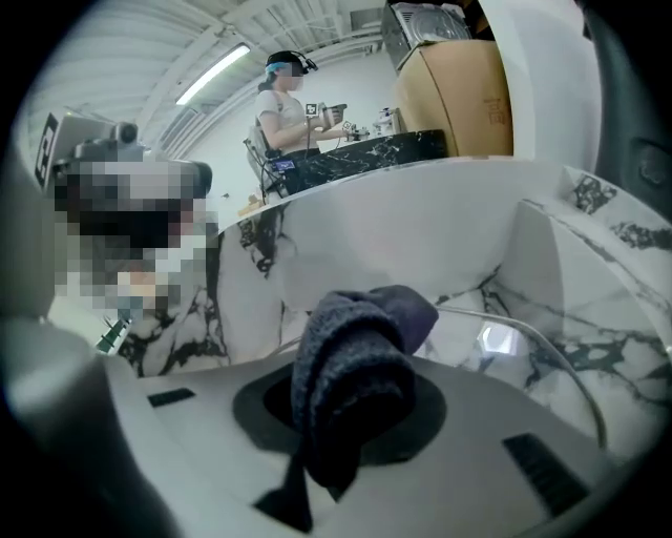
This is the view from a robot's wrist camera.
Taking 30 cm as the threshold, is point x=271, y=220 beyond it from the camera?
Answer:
No
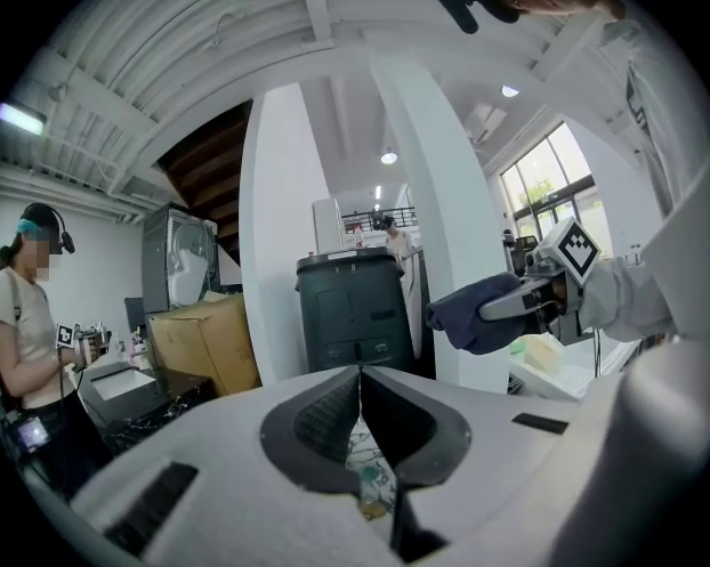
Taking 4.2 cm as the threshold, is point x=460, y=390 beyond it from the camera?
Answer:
Yes
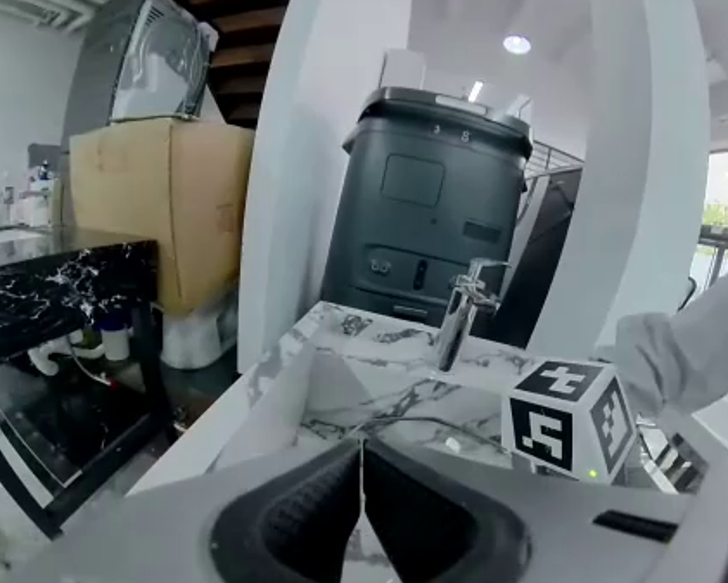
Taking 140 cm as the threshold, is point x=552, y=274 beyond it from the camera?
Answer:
No
